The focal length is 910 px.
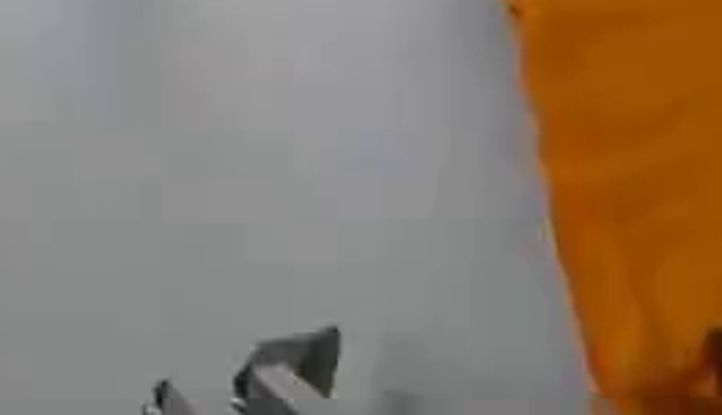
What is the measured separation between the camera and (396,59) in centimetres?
40.1

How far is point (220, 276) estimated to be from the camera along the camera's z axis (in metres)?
0.294

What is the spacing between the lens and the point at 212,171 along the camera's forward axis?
1.140 ft

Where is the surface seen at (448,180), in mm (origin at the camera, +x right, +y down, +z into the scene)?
(31, -10, 316)

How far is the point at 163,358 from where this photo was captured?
268mm

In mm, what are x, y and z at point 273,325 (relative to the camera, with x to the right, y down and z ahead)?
(-24, 33, 271)

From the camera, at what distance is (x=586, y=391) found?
8.95 inches

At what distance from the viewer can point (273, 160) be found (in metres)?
0.348

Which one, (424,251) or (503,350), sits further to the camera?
(424,251)

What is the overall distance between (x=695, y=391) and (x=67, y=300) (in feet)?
0.625

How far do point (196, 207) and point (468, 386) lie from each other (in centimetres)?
13.4

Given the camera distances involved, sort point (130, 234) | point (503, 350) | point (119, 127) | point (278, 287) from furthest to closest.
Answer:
point (119, 127)
point (130, 234)
point (278, 287)
point (503, 350)

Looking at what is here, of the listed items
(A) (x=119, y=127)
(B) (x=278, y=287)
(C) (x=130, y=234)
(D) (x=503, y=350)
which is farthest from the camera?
(A) (x=119, y=127)

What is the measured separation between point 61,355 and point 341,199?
10.0cm

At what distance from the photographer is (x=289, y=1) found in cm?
47.7

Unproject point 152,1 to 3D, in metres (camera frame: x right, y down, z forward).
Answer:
(-0.113, -0.114, 0.508)

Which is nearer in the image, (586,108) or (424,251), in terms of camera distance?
(424,251)

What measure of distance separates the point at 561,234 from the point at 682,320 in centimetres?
4.9

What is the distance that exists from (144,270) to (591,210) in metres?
0.144

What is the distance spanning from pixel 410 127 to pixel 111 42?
0.638ft

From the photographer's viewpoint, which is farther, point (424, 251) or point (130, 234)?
point (130, 234)

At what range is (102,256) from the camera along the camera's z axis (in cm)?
31.5

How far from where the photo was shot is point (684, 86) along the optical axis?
33.2 centimetres
